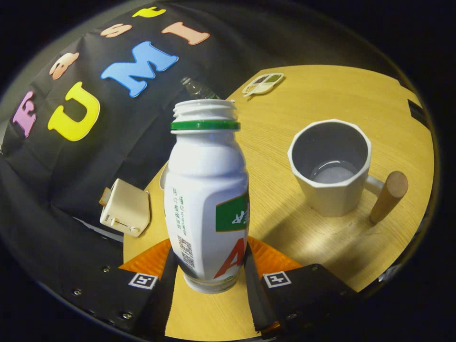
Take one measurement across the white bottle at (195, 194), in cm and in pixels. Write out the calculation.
Real span ≈ 4.8 cm
Edges: (164, 196), (248, 193)
Apparent span = sqrt((248 - 164)^2 + (196 - 193)^2) = 84 px
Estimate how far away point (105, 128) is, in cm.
59.8
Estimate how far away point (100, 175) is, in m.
0.673
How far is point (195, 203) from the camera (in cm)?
7.5
